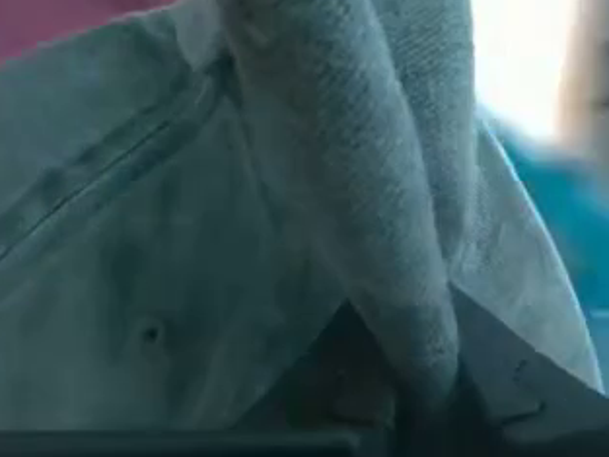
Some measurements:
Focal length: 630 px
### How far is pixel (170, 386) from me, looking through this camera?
The camera is 4.4 in from pixel (170, 386).

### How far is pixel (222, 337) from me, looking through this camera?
The camera is 4.3 in from pixel (222, 337).

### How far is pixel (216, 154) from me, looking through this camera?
The camera is 4.2 in from pixel (216, 154).

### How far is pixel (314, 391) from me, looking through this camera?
The camera is 2.6 in from pixel (314, 391).

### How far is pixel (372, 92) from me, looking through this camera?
The camera is 2.9 in from pixel (372, 92).

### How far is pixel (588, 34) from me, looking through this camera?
The camera is 21.2 in from pixel (588, 34).

